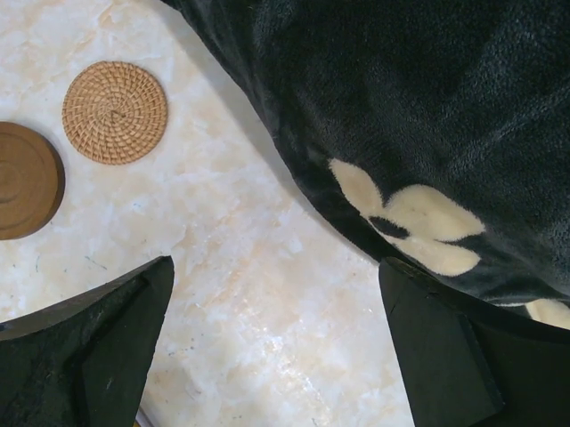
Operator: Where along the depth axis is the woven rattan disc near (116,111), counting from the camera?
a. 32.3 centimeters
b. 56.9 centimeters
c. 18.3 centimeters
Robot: a
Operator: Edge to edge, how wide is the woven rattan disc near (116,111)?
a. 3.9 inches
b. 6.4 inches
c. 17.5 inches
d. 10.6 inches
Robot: a
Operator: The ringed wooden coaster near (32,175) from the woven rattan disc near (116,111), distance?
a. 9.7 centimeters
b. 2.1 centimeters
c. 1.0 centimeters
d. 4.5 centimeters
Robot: a
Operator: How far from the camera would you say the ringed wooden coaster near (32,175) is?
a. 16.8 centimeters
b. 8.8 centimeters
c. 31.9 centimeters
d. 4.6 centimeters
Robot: c
